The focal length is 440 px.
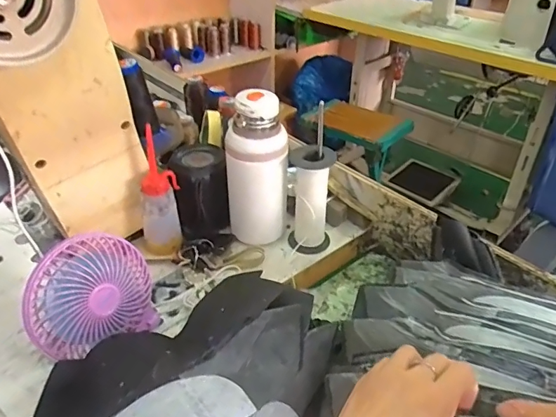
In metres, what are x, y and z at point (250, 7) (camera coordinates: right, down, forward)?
(-0.119, -0.886, 1.956)

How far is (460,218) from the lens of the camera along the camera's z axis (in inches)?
73.42

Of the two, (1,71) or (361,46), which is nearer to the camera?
(1,71)

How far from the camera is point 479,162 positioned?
1.95m

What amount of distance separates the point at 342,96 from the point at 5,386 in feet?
6.85

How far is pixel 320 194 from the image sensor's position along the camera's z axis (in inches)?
23.16

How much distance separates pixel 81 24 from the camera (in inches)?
16.07

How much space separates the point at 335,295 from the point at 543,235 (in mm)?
1177

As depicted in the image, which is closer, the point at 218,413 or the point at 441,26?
the point at 218,413

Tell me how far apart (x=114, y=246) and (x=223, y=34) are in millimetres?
1641

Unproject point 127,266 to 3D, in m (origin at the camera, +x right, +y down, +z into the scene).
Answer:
(-0.164, 0.063, 0.483)

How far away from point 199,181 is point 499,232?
141.7 cm

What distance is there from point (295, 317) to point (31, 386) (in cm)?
27.9

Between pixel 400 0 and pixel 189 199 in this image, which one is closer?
pixel 189 199

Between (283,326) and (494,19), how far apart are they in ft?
5.47

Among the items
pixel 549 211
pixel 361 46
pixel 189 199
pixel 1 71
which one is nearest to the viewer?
pixel 1 71

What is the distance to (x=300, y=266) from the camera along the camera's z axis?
0.60 metres

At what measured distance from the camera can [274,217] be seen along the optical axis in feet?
2.01

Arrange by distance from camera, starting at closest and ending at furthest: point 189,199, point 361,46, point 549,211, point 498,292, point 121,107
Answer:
point 498,292
point 121,107
point 189,199
point 549,211
point 361,46

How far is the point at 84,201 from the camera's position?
551mm

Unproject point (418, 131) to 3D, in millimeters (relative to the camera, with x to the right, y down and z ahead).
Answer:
(675, -369, 2132)

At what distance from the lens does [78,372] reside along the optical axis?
43.3 centimetres

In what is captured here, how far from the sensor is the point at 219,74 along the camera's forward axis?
1.85 meters
